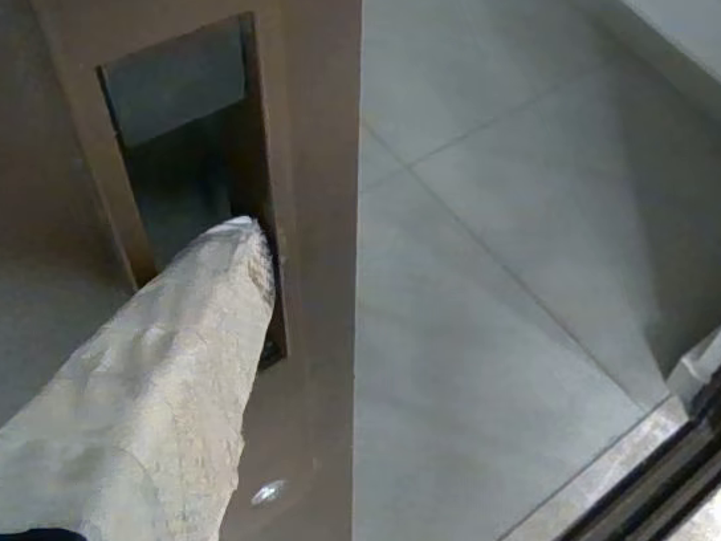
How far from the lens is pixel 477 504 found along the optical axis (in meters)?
1.18

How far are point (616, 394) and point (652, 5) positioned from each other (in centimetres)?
81.4

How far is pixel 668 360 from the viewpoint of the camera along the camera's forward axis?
130.3cm

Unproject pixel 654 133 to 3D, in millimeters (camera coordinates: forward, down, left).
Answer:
(1561, -260, -555)

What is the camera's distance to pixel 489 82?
161.9 cm

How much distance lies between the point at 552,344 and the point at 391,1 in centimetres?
79.7

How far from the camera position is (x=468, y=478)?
1.20 m

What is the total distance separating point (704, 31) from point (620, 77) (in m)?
0.18

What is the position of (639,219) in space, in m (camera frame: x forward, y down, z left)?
(1.453, -0.089, -0.490)

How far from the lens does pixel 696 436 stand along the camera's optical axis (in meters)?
1.21

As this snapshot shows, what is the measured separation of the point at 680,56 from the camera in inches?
63.62

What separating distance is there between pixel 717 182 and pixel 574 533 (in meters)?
0.73

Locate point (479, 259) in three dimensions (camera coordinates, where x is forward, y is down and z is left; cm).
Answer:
(140.2, -1.7, -19.7)

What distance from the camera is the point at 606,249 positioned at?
55.78 inches

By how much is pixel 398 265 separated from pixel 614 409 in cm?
40.9

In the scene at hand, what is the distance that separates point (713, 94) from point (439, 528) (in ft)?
3.25

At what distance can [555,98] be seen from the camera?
5.266ft

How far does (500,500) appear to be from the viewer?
1.18m
